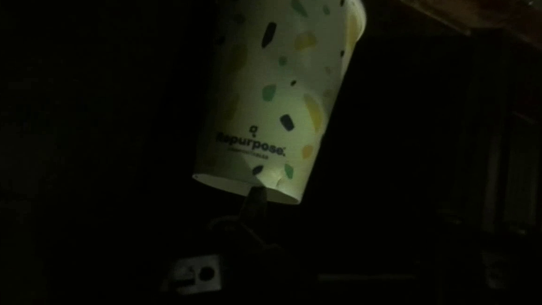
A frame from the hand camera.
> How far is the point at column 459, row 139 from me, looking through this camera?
18.0 cm.
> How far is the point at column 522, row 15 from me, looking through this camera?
17.3 cm.
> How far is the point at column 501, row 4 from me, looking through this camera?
17.0 cm.
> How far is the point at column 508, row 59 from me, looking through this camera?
18.3 cm.
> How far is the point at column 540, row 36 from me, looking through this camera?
18.3 cm.
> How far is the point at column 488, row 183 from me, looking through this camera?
16.8 cm.
